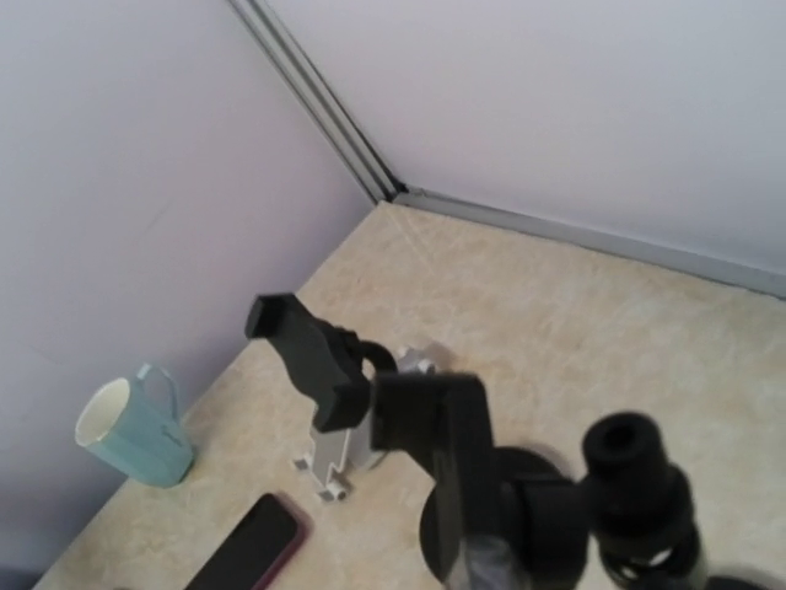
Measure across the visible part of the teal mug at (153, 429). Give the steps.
Actual span ≈ 12.6 cm
Edge pixels: (96, 391), (193, 456)
Span in pixels = √((193 − 96)² + (456 − 391)²) = 117 px
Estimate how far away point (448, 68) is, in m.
0.552
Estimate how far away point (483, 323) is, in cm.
56.6
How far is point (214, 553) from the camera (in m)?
0.533
